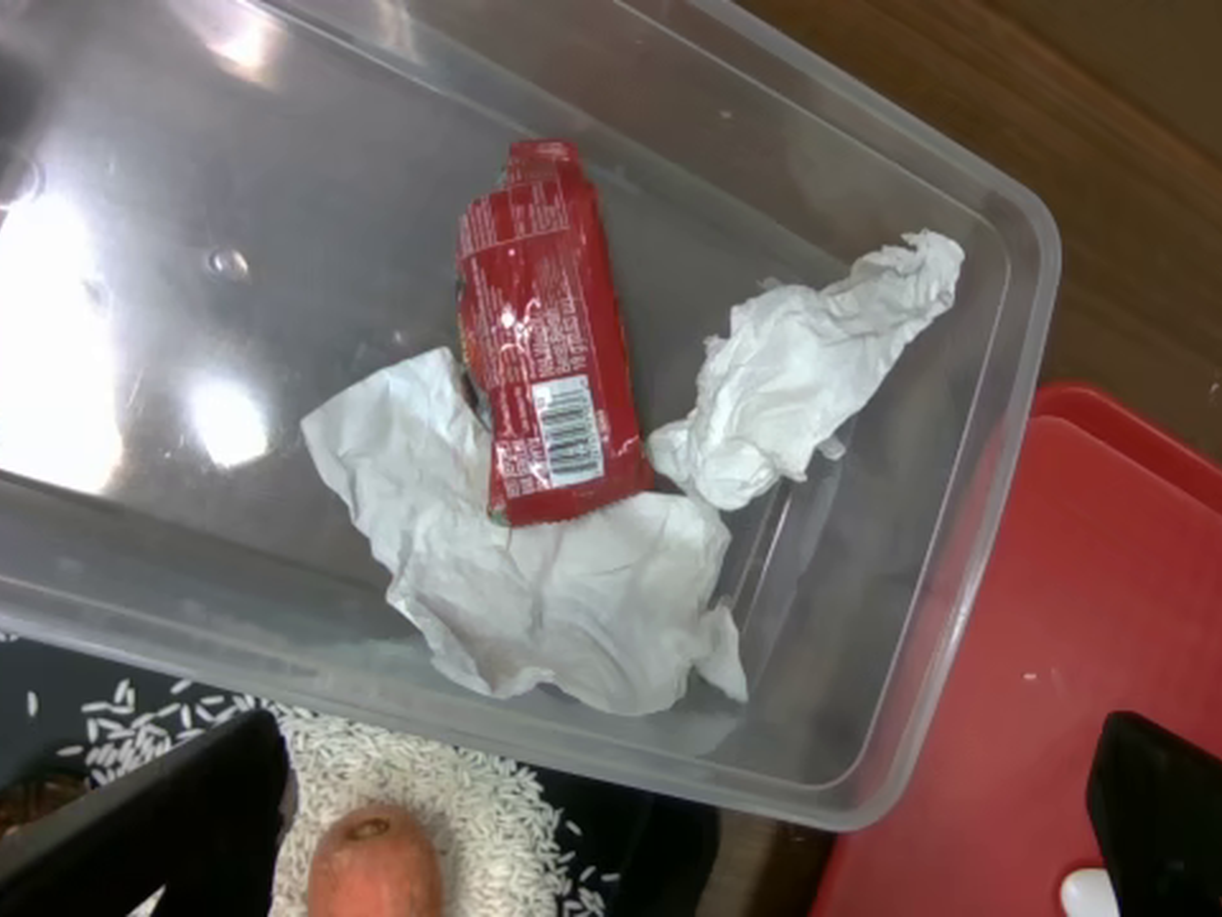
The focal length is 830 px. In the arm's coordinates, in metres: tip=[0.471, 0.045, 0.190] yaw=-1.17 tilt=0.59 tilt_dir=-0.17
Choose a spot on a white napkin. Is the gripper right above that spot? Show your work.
White napkin: at (546, 602)
Spot straight below the gripper: (506, 591)
Gap right in the image ≈ 0.013 m
Gap up in the image ≈ -0.005 m
Image right, in the arm's axes = (cos(yaw), sin(yaw)) = (cos(-1.17), sin(-1.17)) = (0.390, -0.921)
Image up, in the arm's axes = (-sin(yaw), cos(yaw)) = (0.921, 0.390)
Move = gap right × image right + gap up × image up = 0.013 × (0.390, -0.921) + (-0.005) × (0.921, 0.390) = (0.000, -0.014) m
Goal = tip + move = (0.471, 0.045) + (0.000, -0.014) = (0.471, 0.031) m
Length of the move = √(0.000² + (-0.014)²) = 0.014 m
Lined up (within 0.02 m)? 0.014 < 0.02, so yes
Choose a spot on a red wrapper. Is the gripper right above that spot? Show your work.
Red wrapper: at (538, 317)
Spot straight below the gripper: (506, 591)
Gap right in the image ≈ 0.007 m
Gap up in the image ≈ 0.082 m
Image right, in the arm's axes = (cos(yaw), sin(yaw)) = (cos(-1.17), sin(-1.17)) = (0.390, -0.921)
Image up, in the arm's axes = (-sin(yaw), cos(yaw)) = (0.921, 0.390)
Move = gap right × image right + gap up × image up = 0.007 × (0.390, -0.921) + 0.082 × (0.921, 0.390) = (0.078, 0.026) m
Goal = tip + move = (0.471, 0.045) + (0.078, 0.026) = (0.549, 0.071) m
Length of the move = √(0.078² + 0.026²) = 0.082 m
Lined up (within 0.02 m)? 0.082 ≥ 0.02, so no
